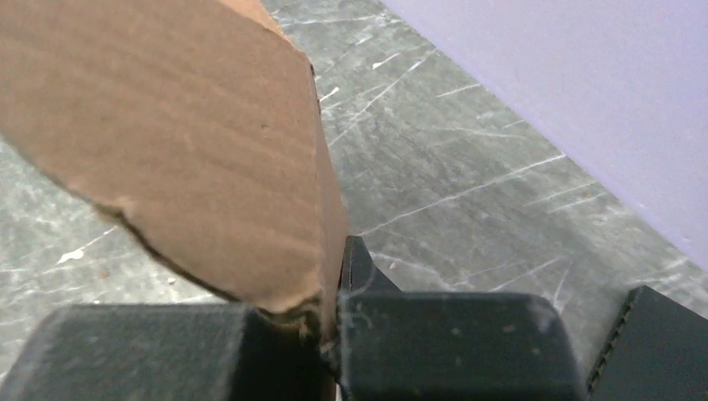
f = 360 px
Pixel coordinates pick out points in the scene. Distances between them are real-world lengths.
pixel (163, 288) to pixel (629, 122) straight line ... 54cm
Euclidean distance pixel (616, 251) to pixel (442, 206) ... 19cm
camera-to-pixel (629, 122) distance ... 36cm
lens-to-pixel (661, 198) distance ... 37cm
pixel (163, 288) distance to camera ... 43cm
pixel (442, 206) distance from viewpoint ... 43cm
